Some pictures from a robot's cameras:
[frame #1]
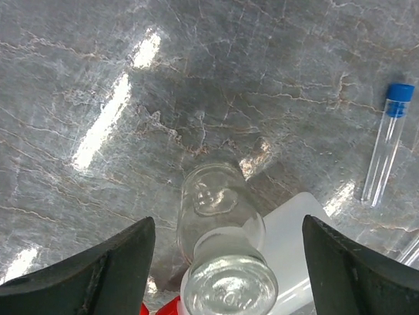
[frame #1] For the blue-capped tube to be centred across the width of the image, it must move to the left.
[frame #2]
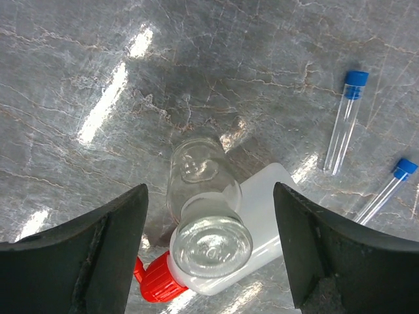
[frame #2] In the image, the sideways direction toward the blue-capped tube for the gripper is right.
